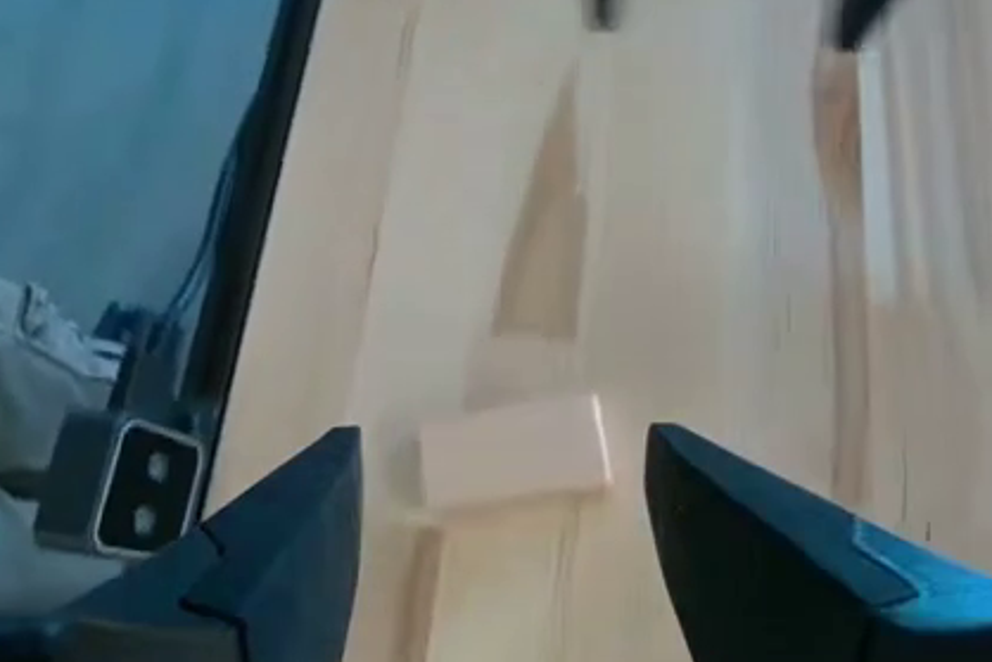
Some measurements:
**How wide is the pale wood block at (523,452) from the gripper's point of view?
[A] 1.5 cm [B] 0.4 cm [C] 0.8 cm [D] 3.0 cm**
D

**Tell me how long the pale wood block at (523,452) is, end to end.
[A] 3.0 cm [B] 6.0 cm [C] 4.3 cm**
B

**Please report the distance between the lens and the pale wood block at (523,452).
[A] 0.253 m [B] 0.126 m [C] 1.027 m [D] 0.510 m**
A

